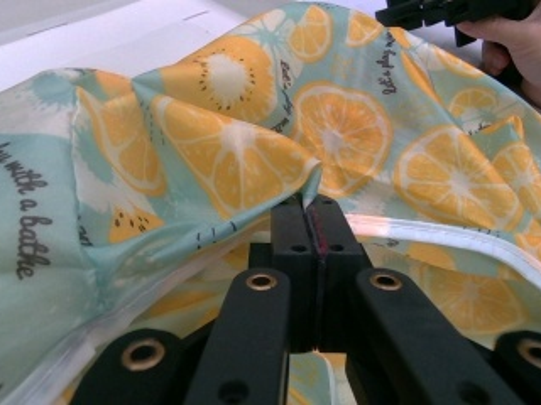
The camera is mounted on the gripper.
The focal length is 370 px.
- Give the depth of the spot at [501, 19] relative to the camera.
- 30.6 cm.
- Q: distance between the spot at [196, 26] and the spot at [501, 19]?
- 26.3 cm.
- Going by depth from the camera, is the spot at [196, 26] the nearer one relative to the spot at [491, 134]?
- No.
- How much further away from here is the spot at [440, 43] than the spot at [484, 100]?
- 17.4 cm.
